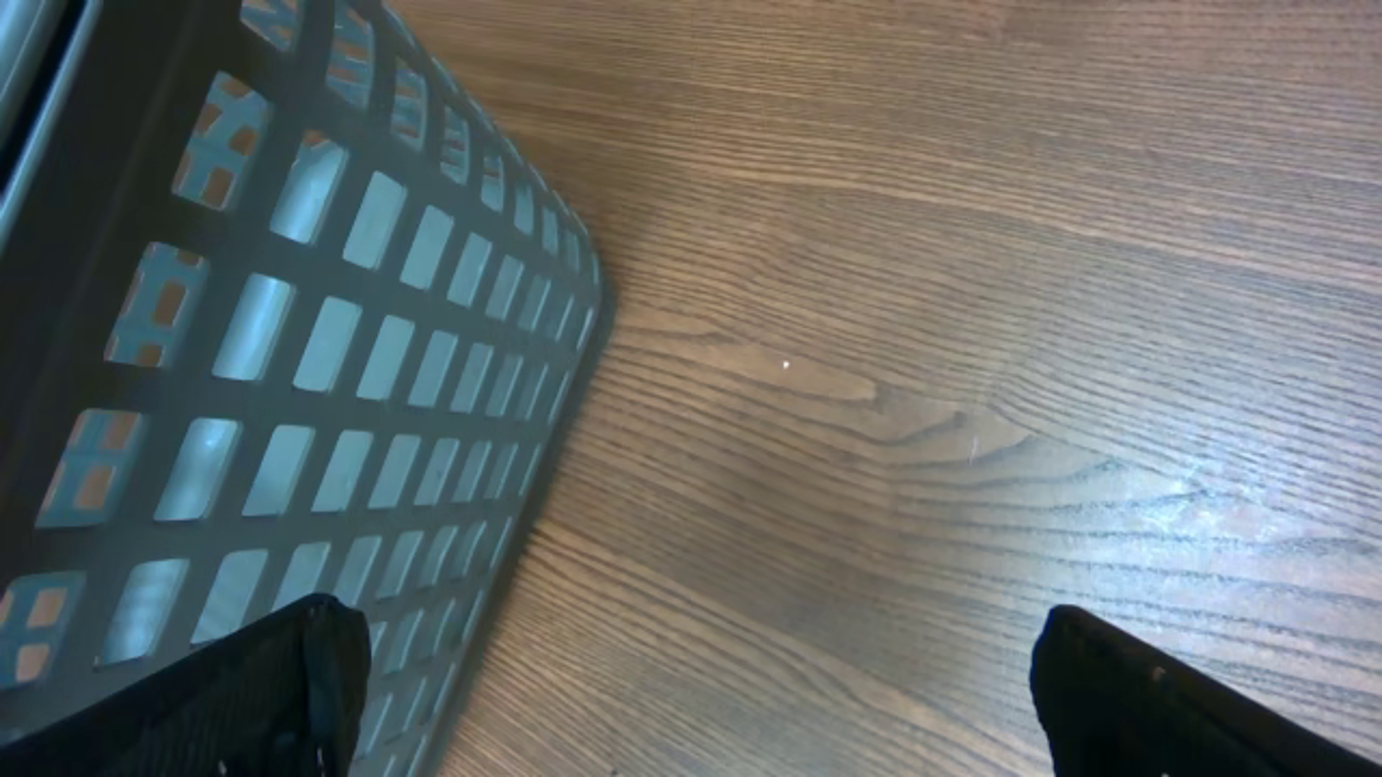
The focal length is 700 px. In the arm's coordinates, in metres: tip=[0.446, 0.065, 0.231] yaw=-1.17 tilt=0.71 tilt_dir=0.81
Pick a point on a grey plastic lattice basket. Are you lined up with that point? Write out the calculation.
Grey plastic lattice basket: pixel (309, 305)
Spot straight below the gripper: (857, 555)
Error right in the image ≈ -0.115 m
Error up in the image ≈ 0.068 m
Image right, in the arm's axes = (cos(yaw), sin(yaw)) = (cos(-1.17), sin(-1.17)) = (0.390, -0.921)
Image up, in the arm's axes = (-sin(yaw), cos(yaw)) = (0.921, 0.390)
Move = error right · image right + error up · image up = -0.115 · (0.390, -0.921) + 0.068 · (0.921, 0.390) = (0.018, 0.132) m
Goal = tip + move = (0.446, 0.065) + (0.018, 0.132) = (0.464, 0.197) m
Distance to move = √(0.018² + 0.132²) = 0.133 m
Lined up (within 0.02 m)? 0.133 ≥ 0.02, so no
